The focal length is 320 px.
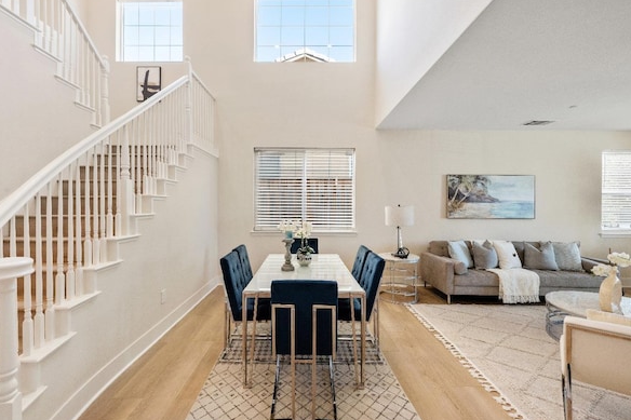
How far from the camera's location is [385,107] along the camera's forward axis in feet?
14.9

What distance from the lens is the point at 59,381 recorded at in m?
1.82

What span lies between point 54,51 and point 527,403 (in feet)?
18.0

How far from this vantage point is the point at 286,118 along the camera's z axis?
5165 mm

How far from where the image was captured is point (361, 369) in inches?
91.5

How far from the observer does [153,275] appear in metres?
3.00

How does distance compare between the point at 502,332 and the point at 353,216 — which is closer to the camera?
the point at 502,332

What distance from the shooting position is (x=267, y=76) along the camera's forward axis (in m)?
5.16

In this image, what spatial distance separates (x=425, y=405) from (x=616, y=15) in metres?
2.75

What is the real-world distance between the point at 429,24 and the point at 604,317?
254 centimetres

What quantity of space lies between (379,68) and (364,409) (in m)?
4.49

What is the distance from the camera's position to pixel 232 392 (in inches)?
89.1

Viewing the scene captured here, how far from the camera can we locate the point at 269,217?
17.1 feet

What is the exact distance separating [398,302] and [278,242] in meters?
2.03

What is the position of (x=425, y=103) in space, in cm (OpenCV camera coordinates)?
(128, -125, 383)

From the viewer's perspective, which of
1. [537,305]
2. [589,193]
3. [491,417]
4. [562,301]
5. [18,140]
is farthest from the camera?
[589,193]

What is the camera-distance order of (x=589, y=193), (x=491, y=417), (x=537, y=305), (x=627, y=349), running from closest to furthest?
(x=627, y=349) < (x=491, y=417) < (x=537, y=305) < (x=589, y=193)

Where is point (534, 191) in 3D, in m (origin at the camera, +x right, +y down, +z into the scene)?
(3.52, -0.29, 5.29)

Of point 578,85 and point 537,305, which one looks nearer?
point 578,85

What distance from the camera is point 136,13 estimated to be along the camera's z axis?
5100 millimetres

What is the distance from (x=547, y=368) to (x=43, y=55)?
17.0 feet

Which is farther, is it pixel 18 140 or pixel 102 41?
pixel 102 41

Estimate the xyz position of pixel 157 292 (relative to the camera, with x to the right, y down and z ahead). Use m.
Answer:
(-1.56, 0.81, 3.07)
